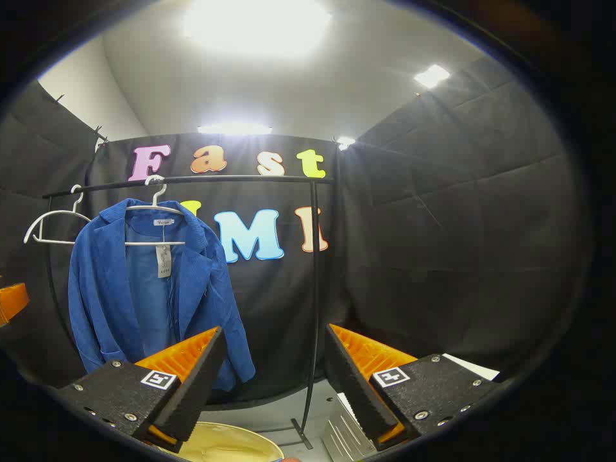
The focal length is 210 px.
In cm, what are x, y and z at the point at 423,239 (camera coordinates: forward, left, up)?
(74.8, -47.9, -3.3)

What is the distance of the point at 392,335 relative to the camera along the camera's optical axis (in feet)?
2.69

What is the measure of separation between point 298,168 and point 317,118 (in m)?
1.70

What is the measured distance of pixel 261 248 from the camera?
1.02 metres

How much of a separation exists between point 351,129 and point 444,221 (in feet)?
8.64

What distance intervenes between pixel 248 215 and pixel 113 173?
36.70 inches

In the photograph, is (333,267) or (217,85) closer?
(333,267)

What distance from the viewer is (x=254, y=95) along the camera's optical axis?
1.78 meters

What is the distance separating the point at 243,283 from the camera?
0.94 metres

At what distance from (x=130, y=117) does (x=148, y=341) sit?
2.70 m

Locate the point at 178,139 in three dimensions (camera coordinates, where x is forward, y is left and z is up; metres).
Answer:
(0.995, 0.791, 0.680)

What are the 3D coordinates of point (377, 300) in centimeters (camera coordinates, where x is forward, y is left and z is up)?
(95.3, -36.6, -39.3)

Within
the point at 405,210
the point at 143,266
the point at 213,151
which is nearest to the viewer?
the point at 143,266

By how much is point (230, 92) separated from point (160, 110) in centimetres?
90.0

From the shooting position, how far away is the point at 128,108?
46.70 inches

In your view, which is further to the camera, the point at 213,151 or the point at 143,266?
the point at 213,151

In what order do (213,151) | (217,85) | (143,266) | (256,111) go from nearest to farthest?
1. (143,266)
2. (213,151)
3. (217,85)
4. (256,111)

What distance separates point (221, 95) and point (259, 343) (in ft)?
8.52

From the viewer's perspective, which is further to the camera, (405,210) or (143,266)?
(405,210)

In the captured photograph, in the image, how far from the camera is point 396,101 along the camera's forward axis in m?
1.96

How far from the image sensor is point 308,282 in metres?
1.09

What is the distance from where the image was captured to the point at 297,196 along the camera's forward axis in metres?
1.19

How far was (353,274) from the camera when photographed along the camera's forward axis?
1128 mm
